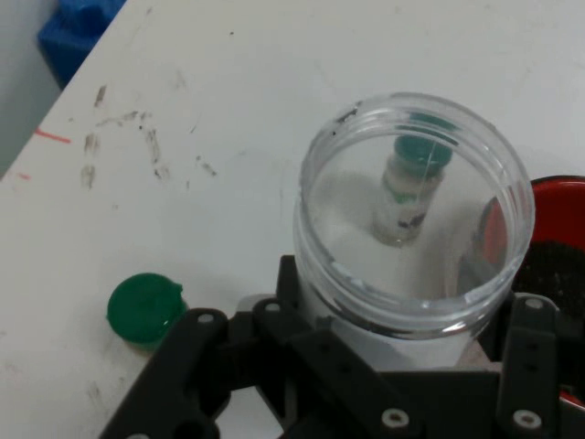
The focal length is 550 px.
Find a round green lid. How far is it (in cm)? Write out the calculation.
Position in the image: (144, 308)
Endpoints: (120, 337), (168, 278)
Span in the image = sqrt((168 - 120)^2 + (337 - 278)^2) = 76 px
True span: about 3.6 cm
Distance from the camera = focal length * true span / span in the image = 550 * 3.6 / 76 = 26.1 cm
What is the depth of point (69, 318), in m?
0.376
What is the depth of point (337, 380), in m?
0.106
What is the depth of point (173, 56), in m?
0.494
